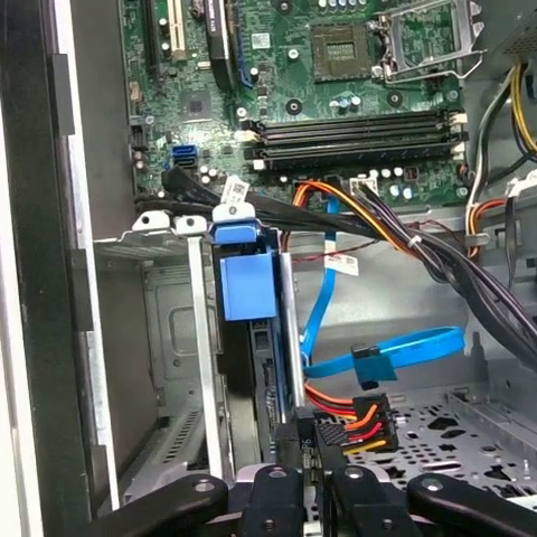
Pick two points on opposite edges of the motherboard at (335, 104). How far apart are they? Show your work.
True span: about 24.7 cm
Edge pixels: (129, 104), (462, 104)
Apparent span = 462 - 129 = 333 px
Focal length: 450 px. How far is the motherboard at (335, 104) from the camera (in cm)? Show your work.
Distance = focal length * true span / apparent span = 450 * 24.7 / 333 = 33.4 cm
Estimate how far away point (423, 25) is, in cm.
32.8
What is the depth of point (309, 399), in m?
0.25
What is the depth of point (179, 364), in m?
0.34
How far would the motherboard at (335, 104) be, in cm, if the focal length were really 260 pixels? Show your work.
Distance = focal length * true span / apparent span = 260 * 24.7 / 333 = 19.3 cm
